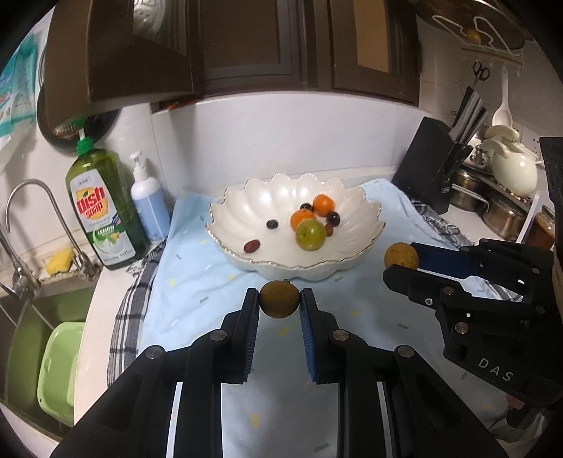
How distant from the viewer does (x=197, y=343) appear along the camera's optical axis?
0.072 metres

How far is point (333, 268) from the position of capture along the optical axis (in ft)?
0.837

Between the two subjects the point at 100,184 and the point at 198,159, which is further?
the point at 198,159

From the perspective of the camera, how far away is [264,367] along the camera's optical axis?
0.206 metres

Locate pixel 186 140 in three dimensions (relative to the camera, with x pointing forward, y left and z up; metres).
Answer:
(0.360, 0.179, 0.192)

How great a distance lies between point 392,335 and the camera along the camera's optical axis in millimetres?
221

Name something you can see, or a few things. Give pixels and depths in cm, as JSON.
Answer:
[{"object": "green fruit", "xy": [310, 234], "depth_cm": 32.6}, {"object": "small brown fruit", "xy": [280, 303], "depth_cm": 11.1}, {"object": "light blue cloth", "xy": [197, 282], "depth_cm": 30.6}, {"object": "red grape", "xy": [252, 246], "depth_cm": 34.5}]

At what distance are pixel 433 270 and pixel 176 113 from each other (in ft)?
1.456

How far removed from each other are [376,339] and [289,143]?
40.0 cm

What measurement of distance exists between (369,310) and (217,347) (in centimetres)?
23.7

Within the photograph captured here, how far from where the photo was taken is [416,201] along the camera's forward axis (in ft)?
1.522

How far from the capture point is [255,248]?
349 mm

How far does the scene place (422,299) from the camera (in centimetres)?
10.2

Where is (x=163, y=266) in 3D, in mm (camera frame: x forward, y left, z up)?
(329, 197, -46)

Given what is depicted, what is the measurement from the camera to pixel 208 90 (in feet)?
1.374

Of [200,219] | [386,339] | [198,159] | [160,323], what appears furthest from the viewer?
[200,219]

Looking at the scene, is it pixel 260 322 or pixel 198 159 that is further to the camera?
pixel 198 159

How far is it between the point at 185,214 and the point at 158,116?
0.206 meters
